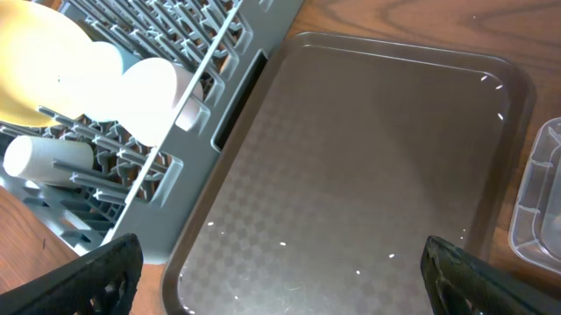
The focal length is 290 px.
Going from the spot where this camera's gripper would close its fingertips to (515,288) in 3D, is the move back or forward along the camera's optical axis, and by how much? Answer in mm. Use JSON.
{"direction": "back", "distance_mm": 33}

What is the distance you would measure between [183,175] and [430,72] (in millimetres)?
315

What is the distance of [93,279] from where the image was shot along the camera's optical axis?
0.238 feet

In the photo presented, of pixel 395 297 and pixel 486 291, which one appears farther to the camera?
pixel 395 297

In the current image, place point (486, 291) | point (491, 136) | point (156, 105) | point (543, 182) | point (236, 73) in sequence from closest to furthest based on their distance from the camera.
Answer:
1. point (486, 291)
2. point (543, 182)
3. point (491, 136)
4. point (156, 105)
5. point (236, 73)

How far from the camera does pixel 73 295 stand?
0.066 meters

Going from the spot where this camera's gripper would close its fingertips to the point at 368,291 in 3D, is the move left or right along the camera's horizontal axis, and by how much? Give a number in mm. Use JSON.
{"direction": "right", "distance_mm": 89}

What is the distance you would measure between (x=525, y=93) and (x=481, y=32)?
90 mm

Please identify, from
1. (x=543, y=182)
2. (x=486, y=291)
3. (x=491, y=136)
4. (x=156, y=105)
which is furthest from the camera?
(x=156, y=105)

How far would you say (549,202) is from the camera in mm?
248

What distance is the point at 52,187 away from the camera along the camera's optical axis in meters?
0.418

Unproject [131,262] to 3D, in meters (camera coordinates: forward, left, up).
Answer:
(0.091, 0.047, -0.034)

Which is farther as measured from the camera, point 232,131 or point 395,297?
point 232,131

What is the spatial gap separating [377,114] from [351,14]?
0.165 meters

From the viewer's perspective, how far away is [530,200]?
0.253 meters

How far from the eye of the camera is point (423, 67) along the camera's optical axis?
331 mm

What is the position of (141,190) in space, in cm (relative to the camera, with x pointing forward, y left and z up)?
(31.6, 15.2, -3.8)

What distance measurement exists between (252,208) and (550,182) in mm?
294

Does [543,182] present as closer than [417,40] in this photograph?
Yes

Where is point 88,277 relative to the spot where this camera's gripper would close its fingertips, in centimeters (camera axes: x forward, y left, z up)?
(-2.4, 4.8, 0.4)

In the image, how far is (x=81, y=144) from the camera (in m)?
0.440

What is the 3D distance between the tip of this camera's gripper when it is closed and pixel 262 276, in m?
0.243

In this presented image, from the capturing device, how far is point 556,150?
25.9cm

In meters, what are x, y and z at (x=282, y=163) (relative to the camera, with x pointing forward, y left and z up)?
(0.353, -0.006, -0.009)

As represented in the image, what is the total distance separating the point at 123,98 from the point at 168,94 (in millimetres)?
67

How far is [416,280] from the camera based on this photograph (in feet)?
0.871

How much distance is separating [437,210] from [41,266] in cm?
56.6
